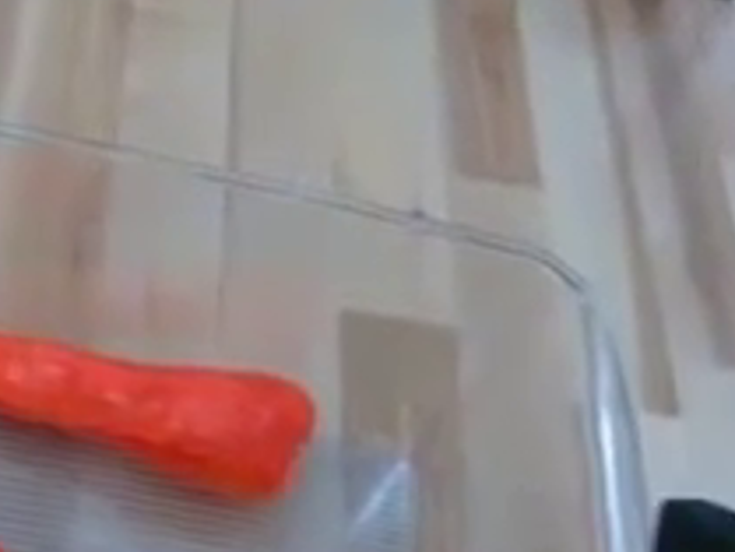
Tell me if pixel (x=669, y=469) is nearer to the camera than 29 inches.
Yes
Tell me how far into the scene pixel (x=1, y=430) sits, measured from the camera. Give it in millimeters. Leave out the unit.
351
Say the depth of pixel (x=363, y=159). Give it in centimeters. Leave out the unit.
46.9
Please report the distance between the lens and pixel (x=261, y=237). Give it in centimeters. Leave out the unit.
43.1
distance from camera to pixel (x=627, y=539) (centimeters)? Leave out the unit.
41.0
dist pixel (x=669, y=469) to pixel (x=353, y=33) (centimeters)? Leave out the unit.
22.2
